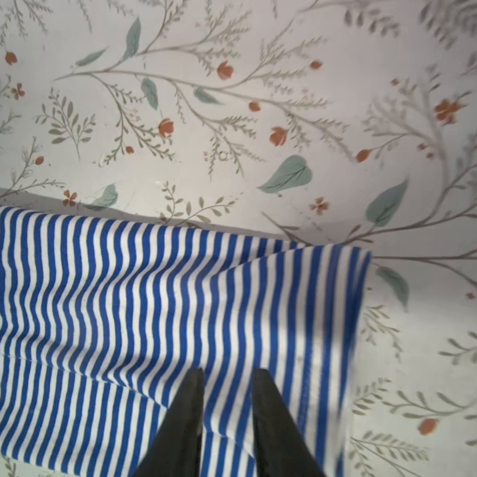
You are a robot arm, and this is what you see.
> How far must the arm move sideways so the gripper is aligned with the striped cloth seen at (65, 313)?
11.2 centimeters left
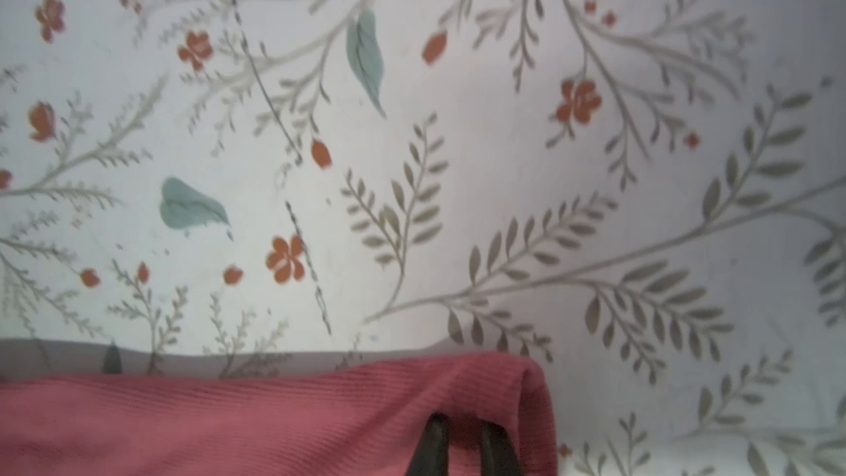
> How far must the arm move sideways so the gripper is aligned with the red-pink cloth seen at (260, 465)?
7.3 centimeters left
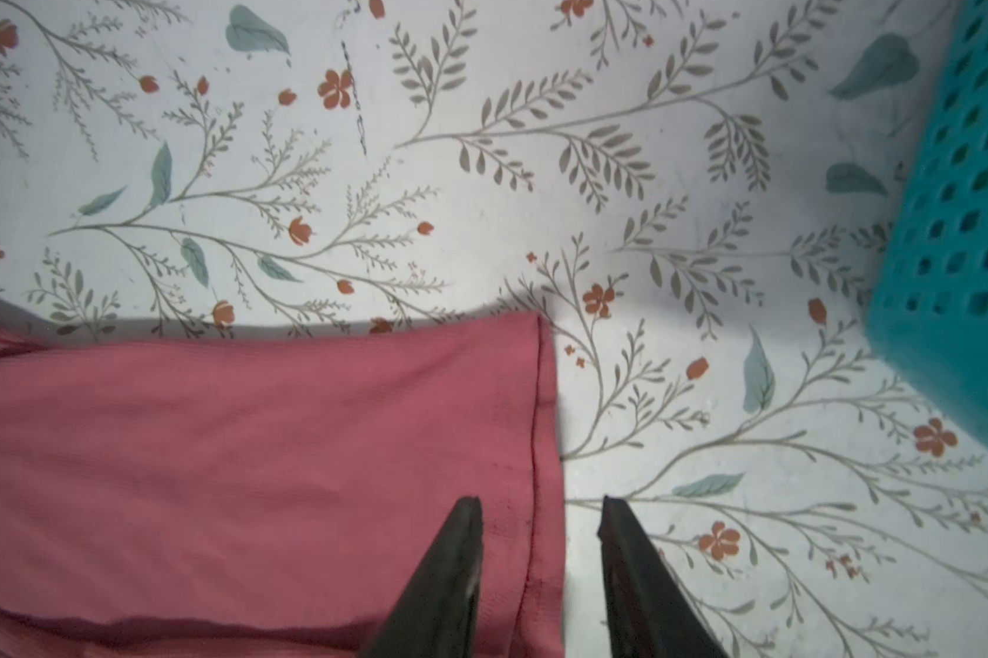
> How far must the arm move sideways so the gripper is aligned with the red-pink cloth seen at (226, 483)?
14.8 centimeters left
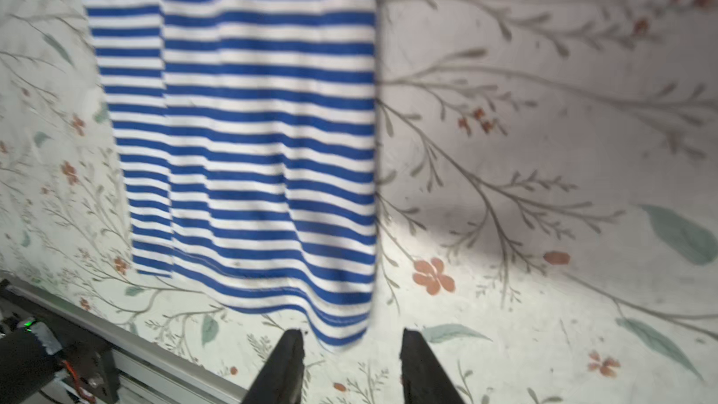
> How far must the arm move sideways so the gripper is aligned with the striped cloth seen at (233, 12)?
4.9 centimeters left
